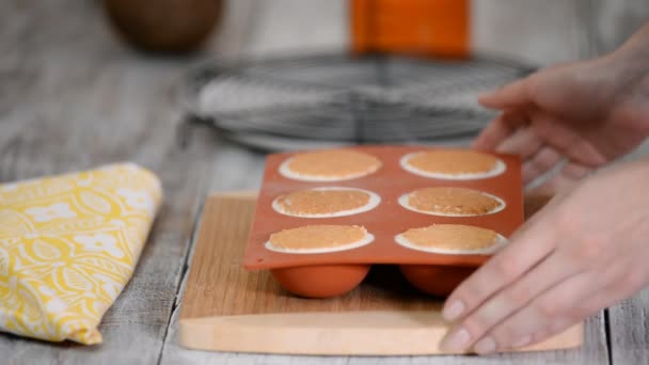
How distant is the orange silicone baking mold at column 374, row 225 from the spot at column 10, row 285?
Answer:
about 9.2 inches
What distance separates the orange silicone baking mold at column 374, row 225 from the camera?
Answer:
about 34.3 inches
For this image, determine the depth of the spot at column 47, row 286.
Answer:
about 33.7 inches
The round mousse cake at column 452, row 239 — depth?
Answer:
about 33.0 inches
How far would I have to move to get from the spot at column 574, row 257 to the round mousse cake at column 452, row 239 in a straight line?
Answer:
about 3.4 inches
How far away from the viewer does the spot at column 574, row 257 sit?
Answer:
about 30.8 inches
What's the depth to the spot at column 533, row 283?
Answer:
about 31.1 inches
